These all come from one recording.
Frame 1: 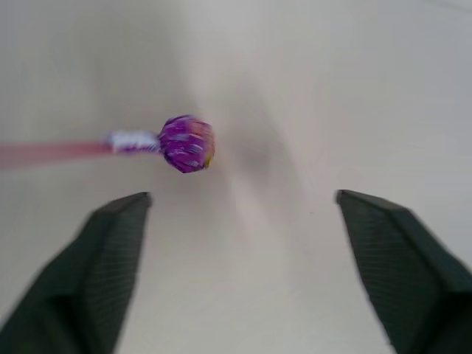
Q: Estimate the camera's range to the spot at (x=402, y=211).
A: 7.3cm
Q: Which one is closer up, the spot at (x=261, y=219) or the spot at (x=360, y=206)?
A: the spot at (x=360, y=206)
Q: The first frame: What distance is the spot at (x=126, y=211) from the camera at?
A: 7.9cm
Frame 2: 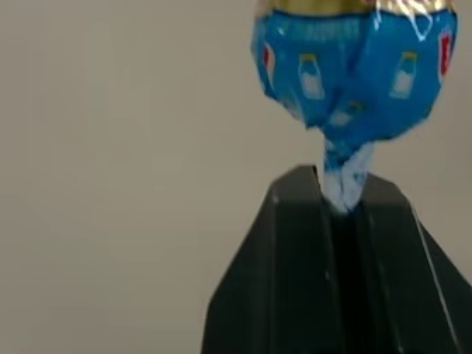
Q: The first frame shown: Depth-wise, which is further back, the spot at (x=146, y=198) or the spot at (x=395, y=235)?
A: the spot at (x=146, y=198)
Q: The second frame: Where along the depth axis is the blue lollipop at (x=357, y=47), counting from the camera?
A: 7.0cm
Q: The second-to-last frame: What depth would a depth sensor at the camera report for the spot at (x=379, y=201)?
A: 8.1cm
